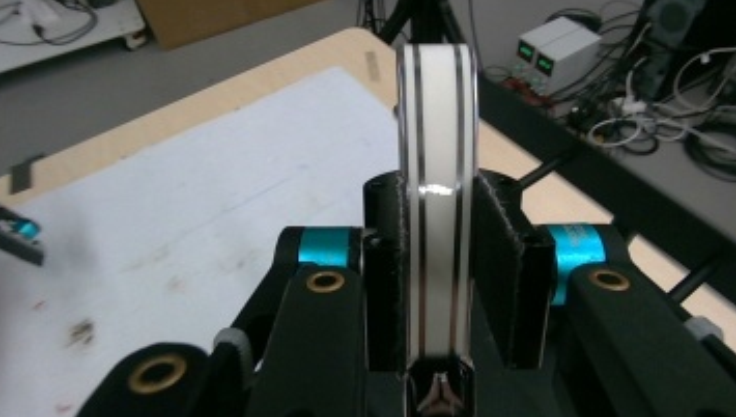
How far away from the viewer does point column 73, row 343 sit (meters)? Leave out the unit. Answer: 0.359
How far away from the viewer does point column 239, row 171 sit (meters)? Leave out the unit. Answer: 0.455
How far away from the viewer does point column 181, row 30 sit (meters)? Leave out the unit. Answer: 1.721
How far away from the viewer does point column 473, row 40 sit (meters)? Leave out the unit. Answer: 1.698
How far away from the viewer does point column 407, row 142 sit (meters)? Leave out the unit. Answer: 0.092
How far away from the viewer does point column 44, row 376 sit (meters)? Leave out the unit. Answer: 0.346
